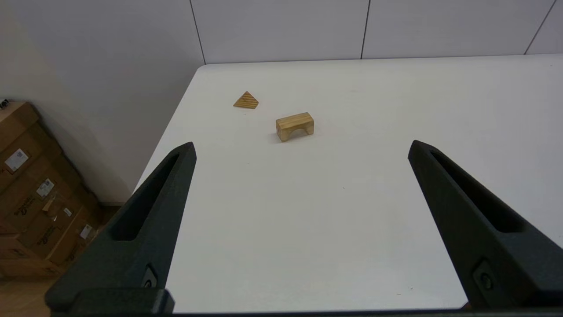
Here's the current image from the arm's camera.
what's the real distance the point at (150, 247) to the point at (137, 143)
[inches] 38.0 inches
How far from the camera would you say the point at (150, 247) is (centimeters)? 7.7 centimeters
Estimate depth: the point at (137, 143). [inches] 36.4 inches
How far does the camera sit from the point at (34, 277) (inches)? 41.1 inches
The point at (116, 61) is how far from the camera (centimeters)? 73.1 centimeters
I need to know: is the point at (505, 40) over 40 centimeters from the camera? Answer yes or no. Yes
